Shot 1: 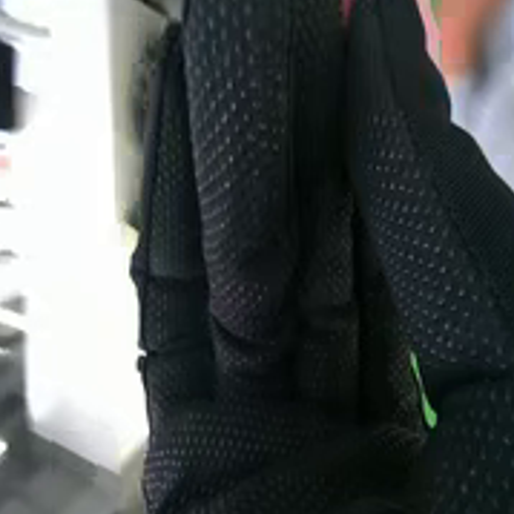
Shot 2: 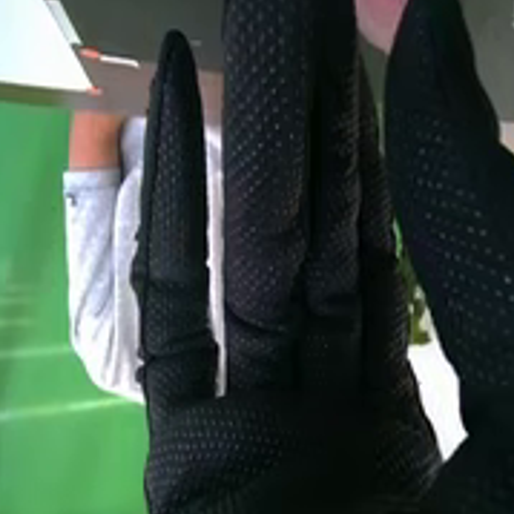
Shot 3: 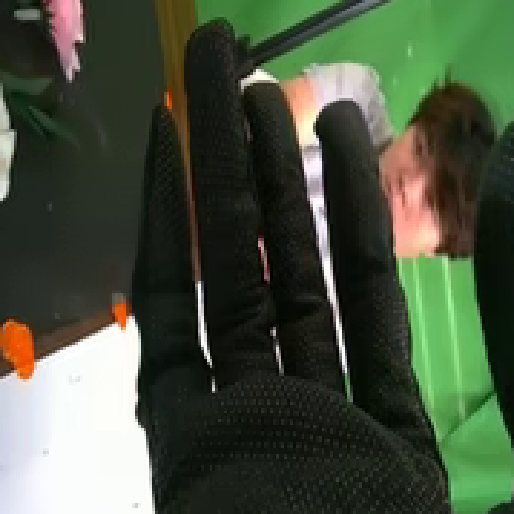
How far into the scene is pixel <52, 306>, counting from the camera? 21.8 cm
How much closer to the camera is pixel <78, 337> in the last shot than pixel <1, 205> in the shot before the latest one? 81.9 cm
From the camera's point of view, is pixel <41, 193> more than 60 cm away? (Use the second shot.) yes
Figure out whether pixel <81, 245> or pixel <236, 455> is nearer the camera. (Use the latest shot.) pixel <236, 455>
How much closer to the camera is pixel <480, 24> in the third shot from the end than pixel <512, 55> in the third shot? 60.9 cm
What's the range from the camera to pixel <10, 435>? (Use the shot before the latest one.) 115.2 cm
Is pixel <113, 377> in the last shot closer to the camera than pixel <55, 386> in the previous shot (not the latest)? yes
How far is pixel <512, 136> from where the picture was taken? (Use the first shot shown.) 48.8 cm
